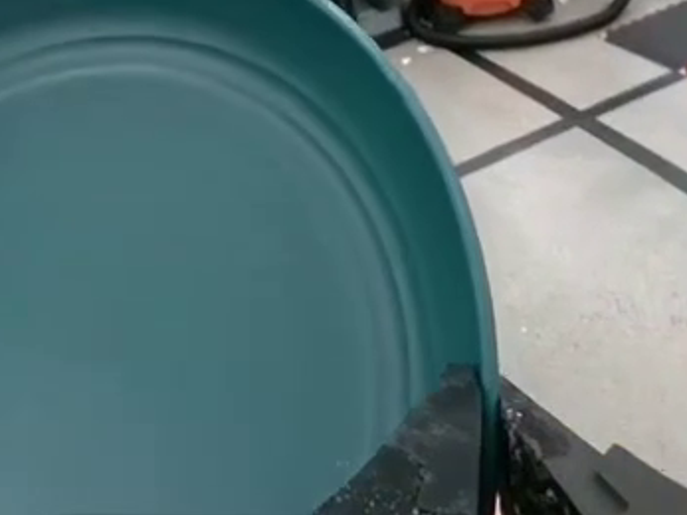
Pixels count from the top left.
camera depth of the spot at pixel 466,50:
2.462 m
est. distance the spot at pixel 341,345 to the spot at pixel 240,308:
0.025 m
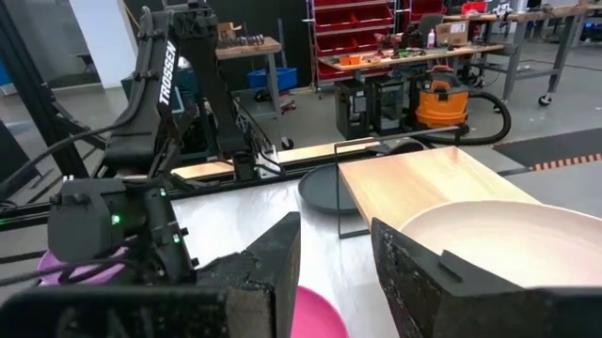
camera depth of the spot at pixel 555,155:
2.291 m
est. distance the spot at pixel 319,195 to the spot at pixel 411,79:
2.703 m
